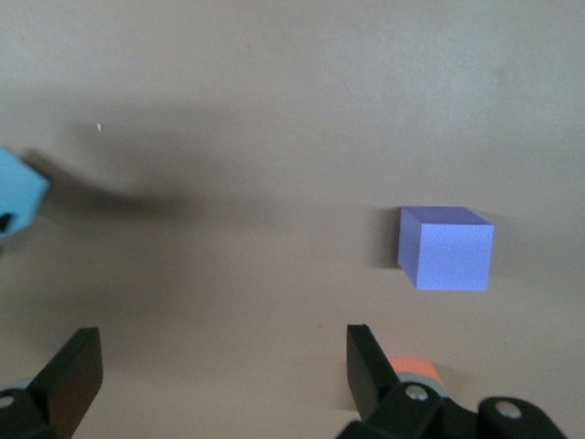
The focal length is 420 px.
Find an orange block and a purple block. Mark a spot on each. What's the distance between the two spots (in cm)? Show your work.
Orange block: at (413, 366), depth ~ 43.3 cm
Purple block: at (446, 246), depth ~ 35.1 cm
Gap in the image plane ~ 13.8 cm
Depth gap = 43.3 - 35.1 = 8.2 cm
Distance = sqrt(gap in the image plane**2 + depth gap**2) = sqrt(13.8**2 + 8.2**2) = 16.1 cm
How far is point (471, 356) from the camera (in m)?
0.436
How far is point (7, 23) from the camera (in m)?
0.389
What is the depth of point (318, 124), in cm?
39.3
